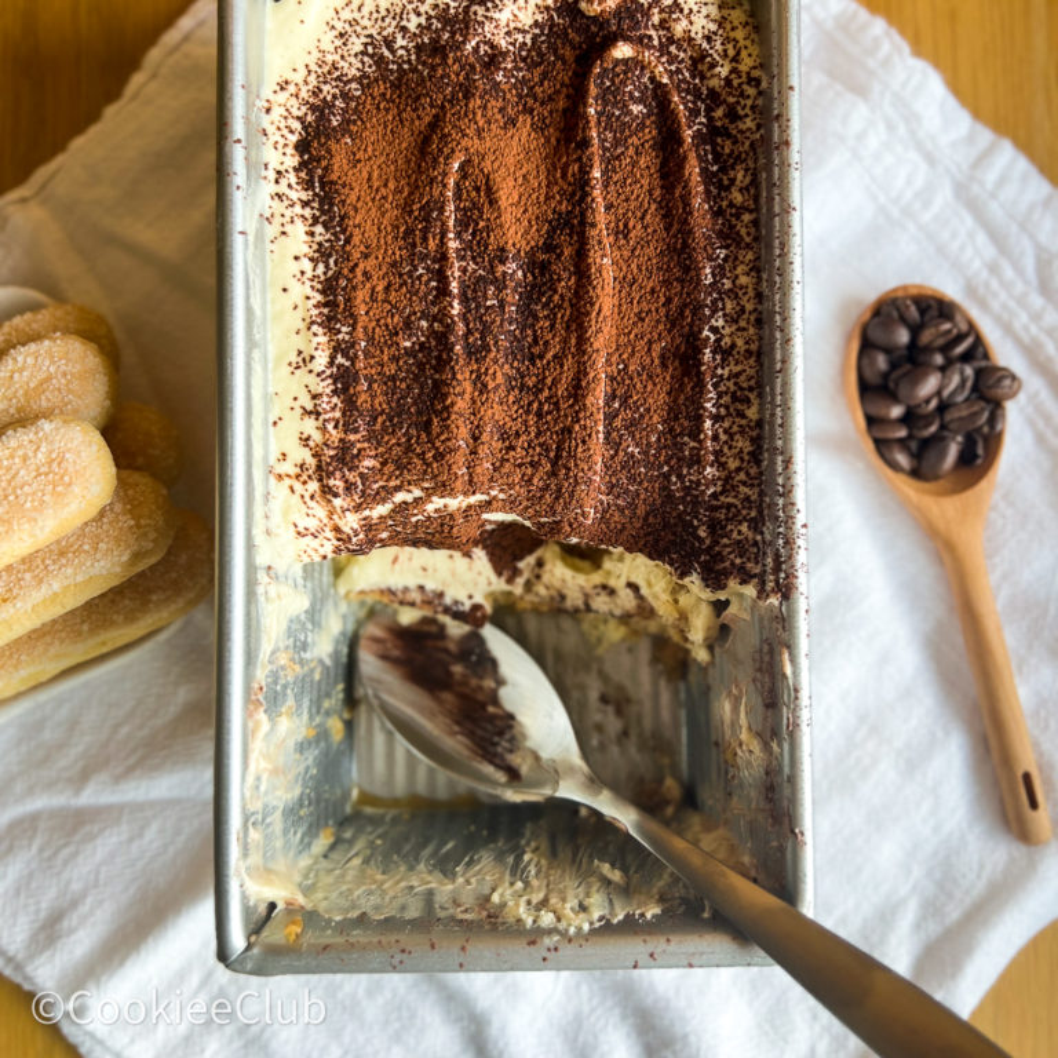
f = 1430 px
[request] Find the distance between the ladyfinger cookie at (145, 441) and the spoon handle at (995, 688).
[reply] Roughly 21.8 centimeters
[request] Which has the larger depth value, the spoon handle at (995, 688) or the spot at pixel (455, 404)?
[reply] The spoon handle at (995, 688)
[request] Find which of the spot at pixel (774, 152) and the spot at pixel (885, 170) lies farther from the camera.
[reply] The spot at pixel (885, 170)
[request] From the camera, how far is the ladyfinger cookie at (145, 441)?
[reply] Roughly 33.8 centimeters
